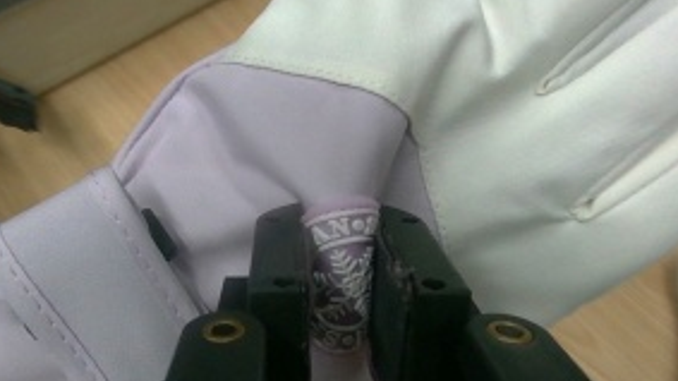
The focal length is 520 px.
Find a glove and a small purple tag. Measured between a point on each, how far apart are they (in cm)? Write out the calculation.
Glove: at (442, 85), depth ≈ 14.4 cm
Small purple tag: at (343, 228), depth ≈ 10.7 cm
Gap in the image plane ≈ 5.1 cm
Depth gap = 14.4 - 10.7 = 3.7 cm
Distance = sqrt(gap in the image plane^2 + depth gap^2) = sqrt(5.1^2 + 3.7^2) = 6.3 cm
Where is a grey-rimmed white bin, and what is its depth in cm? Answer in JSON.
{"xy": [39, 5], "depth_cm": 29.2}
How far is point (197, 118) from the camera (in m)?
0.136
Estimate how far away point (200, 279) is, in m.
0.135
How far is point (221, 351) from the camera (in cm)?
6.7
